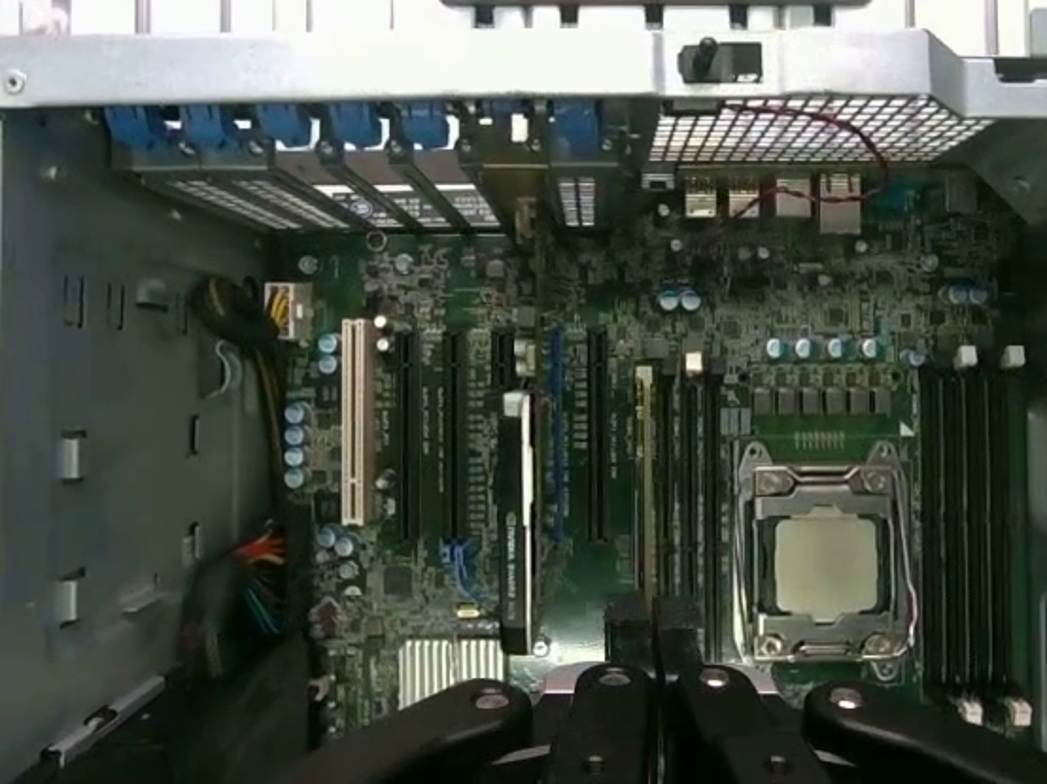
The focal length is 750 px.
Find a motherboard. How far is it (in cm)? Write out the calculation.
Location: (738, 405)
Endpoints: (287, 460), (1022, 448)
Size in the image = sqrt((1022 - 287)^2 + (460 - 448)^2) = 735 px
Actual size ≈ 31.5 cm
Depth = focal length * actual size / size in the image = 750 * 31.5 / 735 = 32.1 cm
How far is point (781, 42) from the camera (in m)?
0.18
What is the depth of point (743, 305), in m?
0.33
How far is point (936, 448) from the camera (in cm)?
32.1
